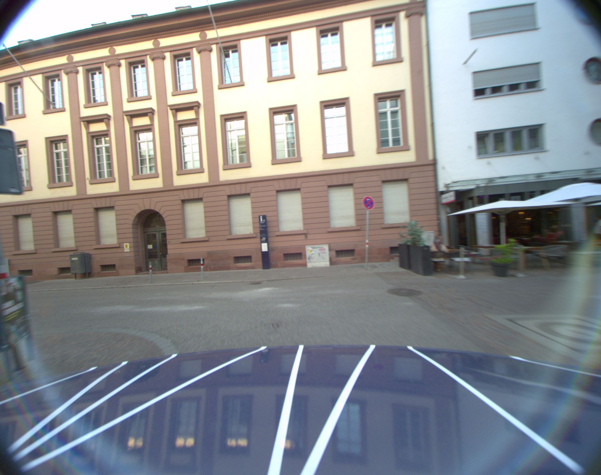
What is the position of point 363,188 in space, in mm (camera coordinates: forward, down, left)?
(10568, -2562, -3090)

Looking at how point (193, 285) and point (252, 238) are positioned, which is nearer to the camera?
point (193, 285)

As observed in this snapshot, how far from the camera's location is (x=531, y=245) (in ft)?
27.2

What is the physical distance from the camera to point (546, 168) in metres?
9.77

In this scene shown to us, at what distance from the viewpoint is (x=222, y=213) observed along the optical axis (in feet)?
37.4

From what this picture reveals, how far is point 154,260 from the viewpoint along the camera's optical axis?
1368 centimetres

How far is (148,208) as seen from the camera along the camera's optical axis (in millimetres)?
11821

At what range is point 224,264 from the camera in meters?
11.4

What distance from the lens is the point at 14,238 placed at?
12794 millimetres

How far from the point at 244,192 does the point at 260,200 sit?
3.32 feet

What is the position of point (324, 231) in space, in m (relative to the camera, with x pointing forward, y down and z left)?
(10.86, -0.44, -1.16)

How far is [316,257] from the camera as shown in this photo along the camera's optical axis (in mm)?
10585

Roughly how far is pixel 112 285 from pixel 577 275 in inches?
722

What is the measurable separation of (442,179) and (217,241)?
11863 mm

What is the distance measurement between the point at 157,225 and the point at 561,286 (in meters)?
18.9

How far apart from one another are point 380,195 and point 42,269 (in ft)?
65.3

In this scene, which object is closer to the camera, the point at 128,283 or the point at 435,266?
the point at 435,266

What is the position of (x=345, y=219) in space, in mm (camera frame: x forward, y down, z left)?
(10952, -1024, -2281)

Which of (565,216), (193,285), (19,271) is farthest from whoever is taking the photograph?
(19,271)

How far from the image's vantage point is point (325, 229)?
10.8 metres

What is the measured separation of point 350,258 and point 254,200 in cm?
590

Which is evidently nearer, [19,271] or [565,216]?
[565,216]

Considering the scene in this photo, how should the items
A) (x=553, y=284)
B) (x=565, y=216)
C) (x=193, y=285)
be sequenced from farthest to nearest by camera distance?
(x=565, y=216)
(x=193, y=285)
(x=553, y=284)
